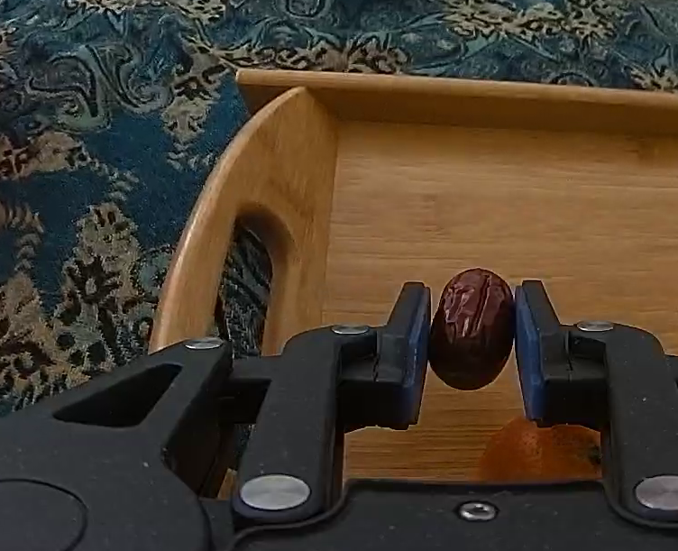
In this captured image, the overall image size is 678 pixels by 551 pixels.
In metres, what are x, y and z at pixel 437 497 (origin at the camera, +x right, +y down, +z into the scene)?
(0.009, 0.023, 0.067)

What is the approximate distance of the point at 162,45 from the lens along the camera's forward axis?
307 millimetres

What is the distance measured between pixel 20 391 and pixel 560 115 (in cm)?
22.1

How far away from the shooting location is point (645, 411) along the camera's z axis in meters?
0.076

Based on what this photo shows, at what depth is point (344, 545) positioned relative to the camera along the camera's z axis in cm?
6.1

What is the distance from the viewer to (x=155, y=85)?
0.292m

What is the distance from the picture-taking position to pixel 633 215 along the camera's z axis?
22.6 centimetres

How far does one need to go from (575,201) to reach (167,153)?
0.516ft

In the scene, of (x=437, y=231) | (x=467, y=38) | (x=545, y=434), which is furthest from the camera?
(x=467, y=38)

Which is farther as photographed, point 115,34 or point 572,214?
point 115,34

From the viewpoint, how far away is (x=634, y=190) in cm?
23.5

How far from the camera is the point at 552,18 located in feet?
1.091

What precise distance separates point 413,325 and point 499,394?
7.2 cm

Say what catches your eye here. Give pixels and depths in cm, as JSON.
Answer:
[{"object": "patterned blue cloth", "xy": [54, 197], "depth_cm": 23.3}]

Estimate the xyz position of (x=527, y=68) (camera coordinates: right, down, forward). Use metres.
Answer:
(0.091, -0.100, 0.307)

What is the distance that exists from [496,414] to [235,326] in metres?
0.074

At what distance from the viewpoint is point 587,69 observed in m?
0.306

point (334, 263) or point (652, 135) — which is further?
point (652, 135)
